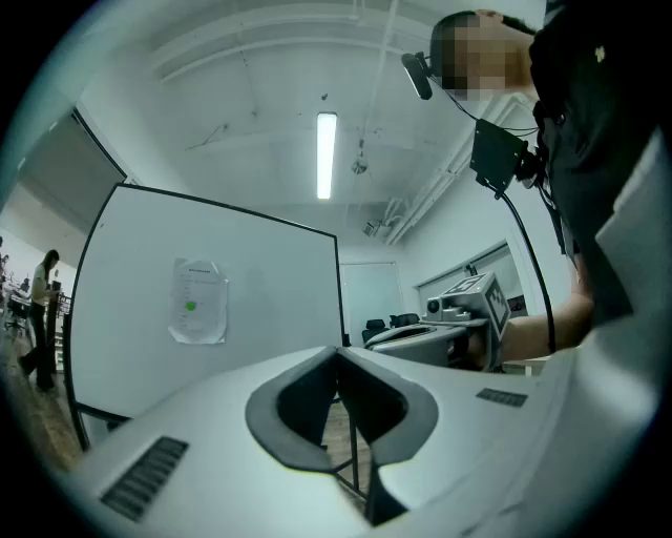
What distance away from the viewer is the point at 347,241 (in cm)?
339.4

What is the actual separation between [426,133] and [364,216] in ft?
6.408

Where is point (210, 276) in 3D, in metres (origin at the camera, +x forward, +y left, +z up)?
(0.476, 0.441, -0.030)

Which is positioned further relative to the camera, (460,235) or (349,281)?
(349,281)

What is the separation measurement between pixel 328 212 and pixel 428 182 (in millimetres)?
2059

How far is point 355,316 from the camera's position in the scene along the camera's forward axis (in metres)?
2.804

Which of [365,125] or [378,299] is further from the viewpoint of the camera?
[378,299]

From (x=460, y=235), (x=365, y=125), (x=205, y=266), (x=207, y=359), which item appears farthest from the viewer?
(x=460, y=235)

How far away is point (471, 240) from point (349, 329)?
2442 mm

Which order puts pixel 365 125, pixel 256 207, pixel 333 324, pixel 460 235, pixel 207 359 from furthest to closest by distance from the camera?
1. pixel 256 207
2. pixel 460 235
3. pixel 365 125
4. pixel 333 324
5. pixel 207 359

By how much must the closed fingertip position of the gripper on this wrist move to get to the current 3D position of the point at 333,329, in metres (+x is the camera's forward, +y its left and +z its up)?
(0.608, 0.017, -0.235)

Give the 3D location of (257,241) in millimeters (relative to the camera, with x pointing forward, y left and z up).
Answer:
(632, 330, 116)

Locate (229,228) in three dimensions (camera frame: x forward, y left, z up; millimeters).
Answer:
(569, 433, 163)

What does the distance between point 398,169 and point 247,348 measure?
2.954 m

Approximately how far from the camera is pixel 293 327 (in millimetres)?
610

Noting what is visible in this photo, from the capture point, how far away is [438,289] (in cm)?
255.0

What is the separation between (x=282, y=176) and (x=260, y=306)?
2561 mm

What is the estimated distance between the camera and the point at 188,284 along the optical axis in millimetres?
423

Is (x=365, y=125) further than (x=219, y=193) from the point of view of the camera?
No

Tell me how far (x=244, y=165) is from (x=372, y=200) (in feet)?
7.738

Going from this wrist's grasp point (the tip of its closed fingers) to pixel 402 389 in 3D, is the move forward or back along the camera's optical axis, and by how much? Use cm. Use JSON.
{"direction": "back", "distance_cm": 5.4}

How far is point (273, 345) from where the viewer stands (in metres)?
0.540

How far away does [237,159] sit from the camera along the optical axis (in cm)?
191.2

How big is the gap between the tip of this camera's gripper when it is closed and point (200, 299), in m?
0.570

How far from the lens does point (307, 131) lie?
5.554 ft

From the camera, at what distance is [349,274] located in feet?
10.162

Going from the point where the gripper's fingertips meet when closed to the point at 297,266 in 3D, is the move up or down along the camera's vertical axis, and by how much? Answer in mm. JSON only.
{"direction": "up", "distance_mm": 63}
